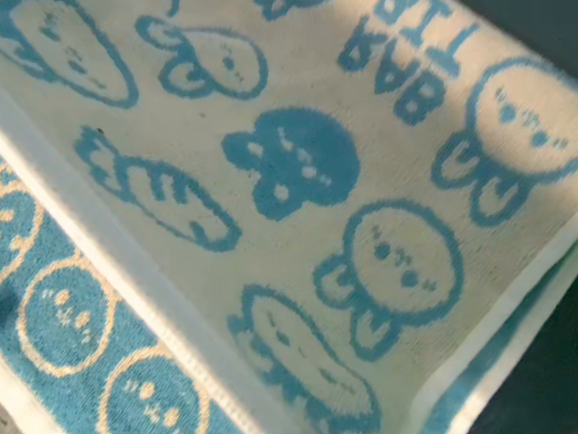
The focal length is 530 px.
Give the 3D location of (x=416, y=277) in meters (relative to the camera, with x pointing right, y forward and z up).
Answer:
(0.050, 0.207, -0.021)

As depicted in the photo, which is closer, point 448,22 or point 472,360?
point 472,360

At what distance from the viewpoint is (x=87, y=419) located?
0.229m

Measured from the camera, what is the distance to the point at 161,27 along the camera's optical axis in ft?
0.757

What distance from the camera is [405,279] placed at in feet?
0.678

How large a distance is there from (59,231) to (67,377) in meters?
0.063

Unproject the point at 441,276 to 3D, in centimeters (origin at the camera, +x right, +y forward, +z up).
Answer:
(6.0, 20.8, -2.1)

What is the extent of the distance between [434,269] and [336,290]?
0.040 m

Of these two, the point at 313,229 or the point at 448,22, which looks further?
the point at 448,22

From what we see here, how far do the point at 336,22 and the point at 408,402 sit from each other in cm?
15.6

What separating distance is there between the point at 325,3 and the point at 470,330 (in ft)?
0.492

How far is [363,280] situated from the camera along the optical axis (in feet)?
0.671

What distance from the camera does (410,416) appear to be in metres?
0.193

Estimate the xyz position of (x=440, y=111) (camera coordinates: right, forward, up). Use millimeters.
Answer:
(65, 224, 43)

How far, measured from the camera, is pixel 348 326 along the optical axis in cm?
19.5

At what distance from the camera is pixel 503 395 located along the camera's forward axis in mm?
203

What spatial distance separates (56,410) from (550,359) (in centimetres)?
20.3

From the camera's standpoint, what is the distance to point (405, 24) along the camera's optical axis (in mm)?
234

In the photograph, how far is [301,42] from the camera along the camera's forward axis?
0.242m

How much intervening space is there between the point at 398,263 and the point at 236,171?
0.072m
